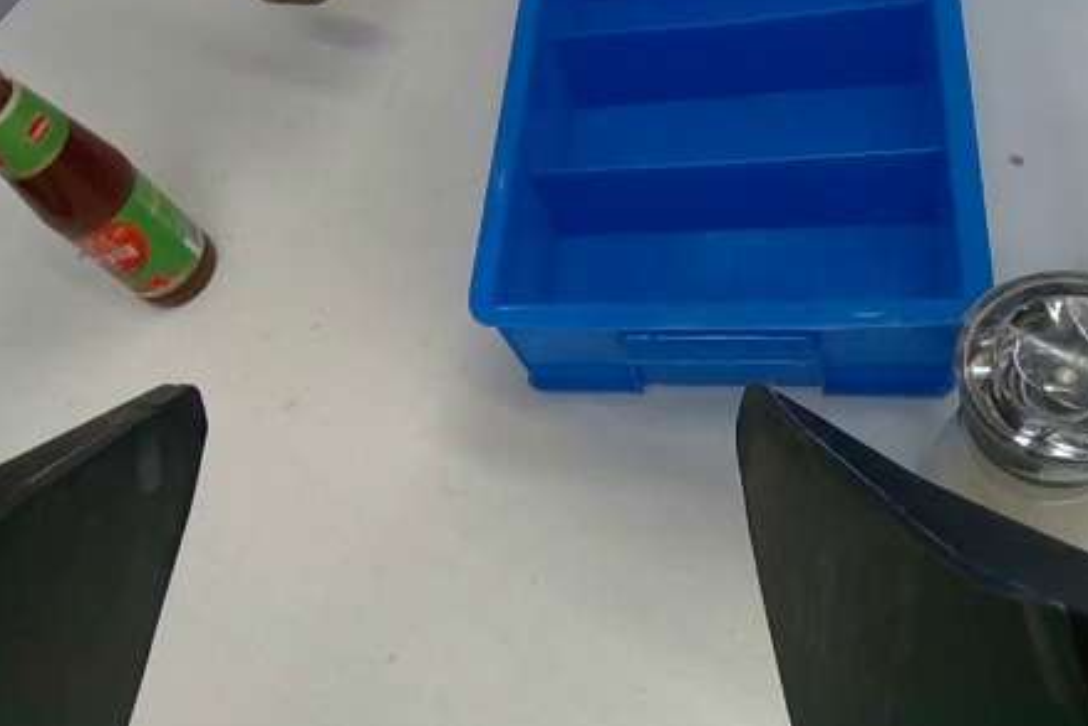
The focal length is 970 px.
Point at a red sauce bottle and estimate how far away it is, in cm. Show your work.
Pixel: (58, 164)
Endpoints: (28, 202), (93, 134)
Size in pixels = √((93 − 28)² + (202 − 134)²) = 94 px
Actual size ≈ 4.6 cm
Distance = focal length × actual size / size in pixels = 970 × 4.6 / 94 = 47.5 cm
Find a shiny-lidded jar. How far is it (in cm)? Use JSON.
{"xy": [1071, 367], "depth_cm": 27.6}
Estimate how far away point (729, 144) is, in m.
0.499
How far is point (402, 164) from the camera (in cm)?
56.5
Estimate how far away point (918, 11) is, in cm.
44.2
